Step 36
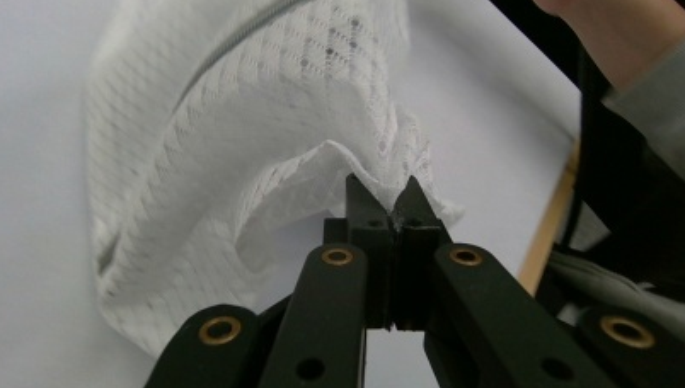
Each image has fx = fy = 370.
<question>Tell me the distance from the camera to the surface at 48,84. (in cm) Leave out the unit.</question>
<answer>17.8</answer>
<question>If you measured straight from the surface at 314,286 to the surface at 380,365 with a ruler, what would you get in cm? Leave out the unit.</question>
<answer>15.3</answer>
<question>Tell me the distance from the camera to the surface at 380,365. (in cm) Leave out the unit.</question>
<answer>19.7</answer>
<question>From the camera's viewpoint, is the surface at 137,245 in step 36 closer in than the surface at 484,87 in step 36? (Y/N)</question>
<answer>Y</answer>
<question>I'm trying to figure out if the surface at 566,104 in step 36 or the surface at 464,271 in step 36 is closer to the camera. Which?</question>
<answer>surface at 464,271 in step 36</answer>
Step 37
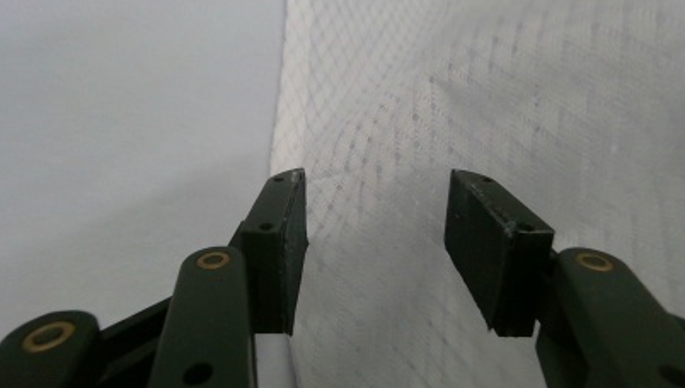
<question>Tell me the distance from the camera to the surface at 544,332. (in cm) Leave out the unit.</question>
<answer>7.2</answer>
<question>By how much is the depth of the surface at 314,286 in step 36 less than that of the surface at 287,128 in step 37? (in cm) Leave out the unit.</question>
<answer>6.7</answer>
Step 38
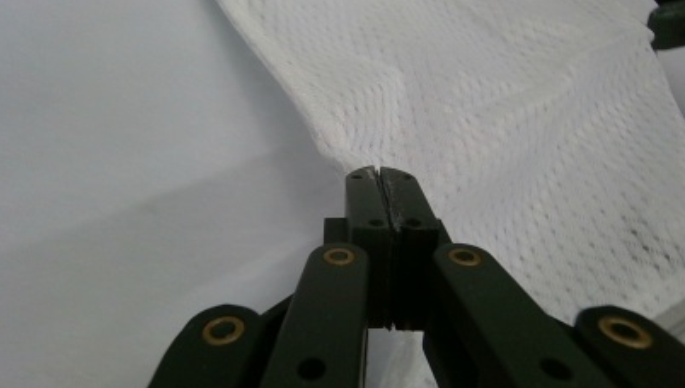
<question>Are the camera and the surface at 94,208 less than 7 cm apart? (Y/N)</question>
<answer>N</answer>
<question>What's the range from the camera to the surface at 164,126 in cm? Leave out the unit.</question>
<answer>15.4</answer>
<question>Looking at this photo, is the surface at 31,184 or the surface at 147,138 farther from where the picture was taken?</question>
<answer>surface at 147,138</answer>
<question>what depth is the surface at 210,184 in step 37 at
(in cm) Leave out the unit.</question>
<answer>11.9</answer>
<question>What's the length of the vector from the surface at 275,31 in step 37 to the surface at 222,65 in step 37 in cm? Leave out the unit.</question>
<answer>2.9</answer>
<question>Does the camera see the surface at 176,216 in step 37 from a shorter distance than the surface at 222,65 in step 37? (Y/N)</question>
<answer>Y</answer>
